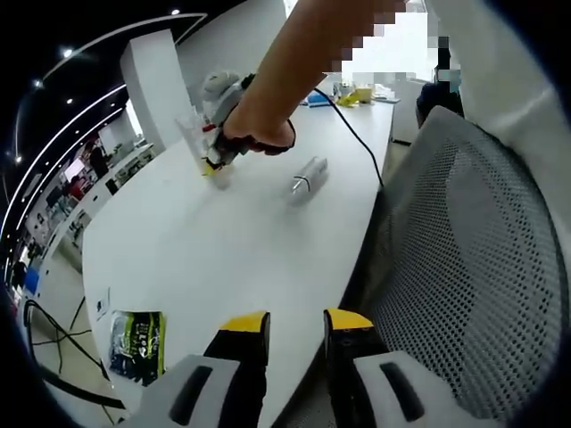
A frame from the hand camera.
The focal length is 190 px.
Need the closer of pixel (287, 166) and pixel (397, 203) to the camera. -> pixel (397, 203)
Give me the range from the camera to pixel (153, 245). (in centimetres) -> approx. 29.0 cm
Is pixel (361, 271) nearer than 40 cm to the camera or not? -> yes
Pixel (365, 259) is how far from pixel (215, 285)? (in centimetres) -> approx. 18.9 cm
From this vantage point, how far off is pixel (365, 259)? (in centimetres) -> approx. 21.7 cm
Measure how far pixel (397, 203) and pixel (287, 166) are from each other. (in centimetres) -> approx. 24.2 cm
